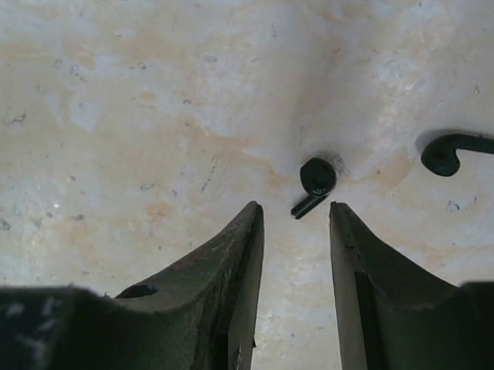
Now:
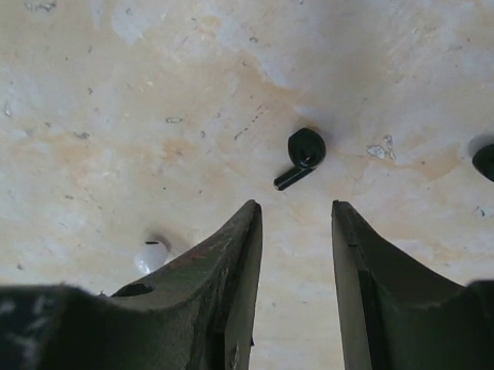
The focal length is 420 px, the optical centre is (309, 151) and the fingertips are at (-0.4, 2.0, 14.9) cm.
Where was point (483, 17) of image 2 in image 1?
[380, 27]
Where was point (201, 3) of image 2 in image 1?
[134, 83]
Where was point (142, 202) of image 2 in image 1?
[145, 263]
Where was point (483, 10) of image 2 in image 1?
[377, 20]
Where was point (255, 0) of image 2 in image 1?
[176, 69]
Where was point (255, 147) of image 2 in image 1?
[222, 194]
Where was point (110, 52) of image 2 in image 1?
[78, 142]
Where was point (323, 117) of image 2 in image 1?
[271, 153]
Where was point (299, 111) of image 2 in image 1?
[248, 153]
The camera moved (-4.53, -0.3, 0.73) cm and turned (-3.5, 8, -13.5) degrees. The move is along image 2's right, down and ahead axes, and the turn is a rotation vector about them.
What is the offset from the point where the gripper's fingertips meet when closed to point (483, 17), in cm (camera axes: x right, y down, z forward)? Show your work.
In image 1: (380, 27)
Lens distortion: small
Corrected for the turn = (380, 27) rotated by (3.5, -8, 13.5) degrees = (352, 15)
Parallax in x = 352 − 483 = -131 px
Pixels from centre = 352 − 309 = 43 px
Depth = (focal length × move right − pixels from centre × move ahead) ÷ parallax = (420 × (-4.53) − 43 × 0.73) ÷ (-131) = (-1902.6 − 31.39) ÷ (-131) = -1933.99 ÷ (-131) = 14.8 cm
Right of the camera = (x − centre x) × depth ÷ focal length = (483 − 309) × 14.8 ÷ 420 = 6.1 cm
Down from the camera = (y − centre y) × depth ÷ focal length = (17 − 151) × 14.8 ÷ 420 = -4.7 cm
Offset = (right, down, depth) − fingertips = (6.1, -4.7, 14.8) − (-0.4, 2.0, 14.9) = (6.5, -6.7, -0.1) cm
Is that point where the fingertips would close? no
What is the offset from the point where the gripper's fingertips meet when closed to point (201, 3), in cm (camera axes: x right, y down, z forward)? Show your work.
In image 1: (134, 83)
Lens distortion: small
Corrected for the turn = (134, 83) rotated by (3.5, -8, 13.5) degrees = (84, 1)
Parallax in x = 84 − 201 = -117 px
Pixels from centre = 84 − 309 = -225 px
Depth = (focal length × move right − pixels from centre × move ahead) ÷ parallax = (420 × (-4.53) − (-225) × 0.73) ÷ (-117) = (-1902.6 − (-164.25)) ÷ (-117) = -1738.35 ÷ (-117) = 14.9 cm
Right of the camera = (x − centre x) × depth ÷ focal length = (201 − 309) × 14.9 ÷ 420 = -3.8 cm
Down from the camera = (y − centre y) × depth ÷ focal length = (3 − 151) × 14.9 ÷ 420 = -5.3 cm
Offset = (right, down, depth) − fingertips = (-3.8, -5.3, 14.9) − (-0.4, 2.0, 14.9) = (-3.4, -7.3, 0.0) cm
Is that point where the fingertips would close? no
